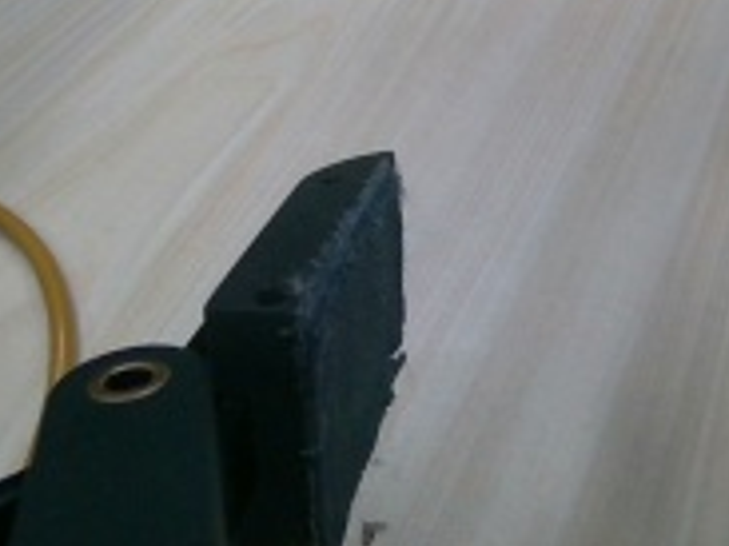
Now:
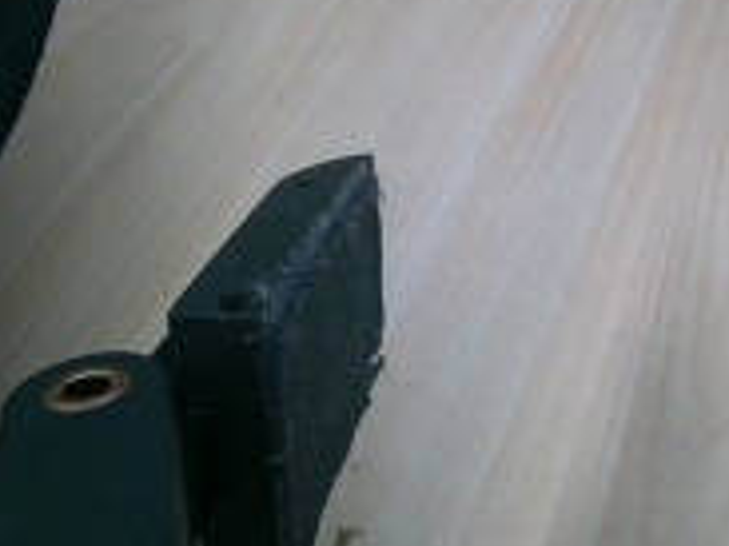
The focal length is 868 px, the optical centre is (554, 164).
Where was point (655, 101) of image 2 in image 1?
[721, 142]
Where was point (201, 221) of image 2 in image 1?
hidden
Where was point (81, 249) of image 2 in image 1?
[189, 276]
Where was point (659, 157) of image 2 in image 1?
[727, 195]
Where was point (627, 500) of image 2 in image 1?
[711, 518]
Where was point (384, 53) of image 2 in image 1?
[463, 95]
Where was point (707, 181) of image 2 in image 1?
out of view
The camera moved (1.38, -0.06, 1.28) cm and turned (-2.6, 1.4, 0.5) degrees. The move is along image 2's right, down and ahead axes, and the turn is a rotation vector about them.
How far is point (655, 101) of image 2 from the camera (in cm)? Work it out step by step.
Match in image 1: (721, 142)
Lens distortion: small
With the camera's turn undone = (721, 142) rotated by (2.6, -1.4, -0.5) degrees = (699, 101)
Parallax in x = 699 - 655 = 44 px
Pixels from centre = 699 - 554 = 145 px
Depth = (focal length * move right - pixels from centre * move ahead) / parallax = (868 * 1.38 - 145 * 1.28) / 44 = (1197.84 - 185.6) / 44 = 1012.24 / 44 = 23.0 cm
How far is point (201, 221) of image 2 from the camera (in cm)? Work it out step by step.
Match in image 1: hidden, so can't triangulate
Estimated depth: about 20.0 cm
